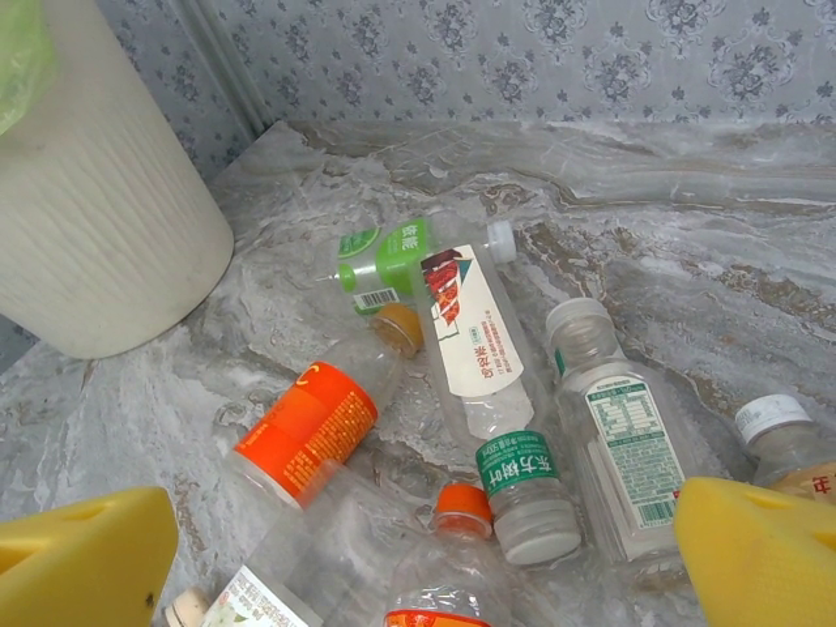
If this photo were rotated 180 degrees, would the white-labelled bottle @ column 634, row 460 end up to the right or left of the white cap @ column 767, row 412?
right
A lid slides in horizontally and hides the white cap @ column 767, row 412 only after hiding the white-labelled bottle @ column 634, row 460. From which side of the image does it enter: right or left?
left
